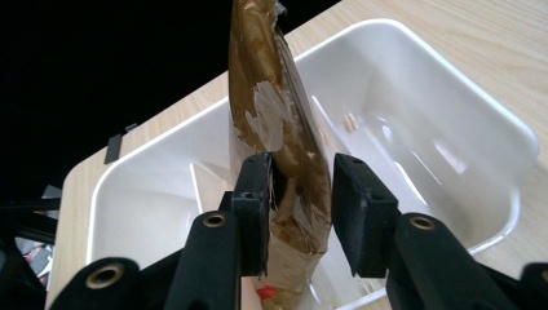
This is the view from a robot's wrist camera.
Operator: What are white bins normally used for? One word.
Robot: Storage
Operator: please estimate depth for pixel x=384, y=213
Roughly is fine.
Robot: approximately 7 cm
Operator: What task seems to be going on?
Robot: A gripper is moving a brown and silver package over white bins.
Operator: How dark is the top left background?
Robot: Almost completely black
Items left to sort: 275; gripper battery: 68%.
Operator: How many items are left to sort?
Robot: 275 items
Operator: Estimate the camera's range to the white bin at pixel x=412, y=116. Roughly is fine.
Robot: approximately 21 cm
